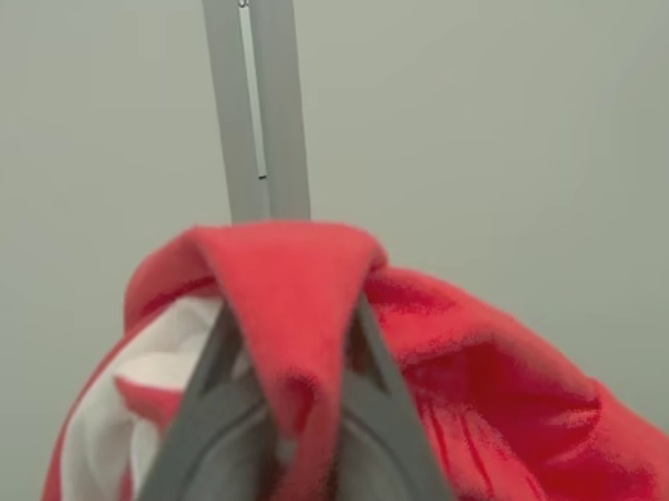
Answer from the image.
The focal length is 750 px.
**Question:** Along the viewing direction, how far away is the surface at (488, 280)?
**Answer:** around 0.817 meters

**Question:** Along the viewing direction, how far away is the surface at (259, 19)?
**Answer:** around 0.617 meters

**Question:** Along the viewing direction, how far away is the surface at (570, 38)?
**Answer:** around 0.758 meters

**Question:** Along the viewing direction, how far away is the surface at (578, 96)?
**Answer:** around 0.785 meters

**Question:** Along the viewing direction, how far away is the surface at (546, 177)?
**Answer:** around 0.804 meters

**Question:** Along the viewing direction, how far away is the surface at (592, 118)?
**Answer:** around 0.803 meters

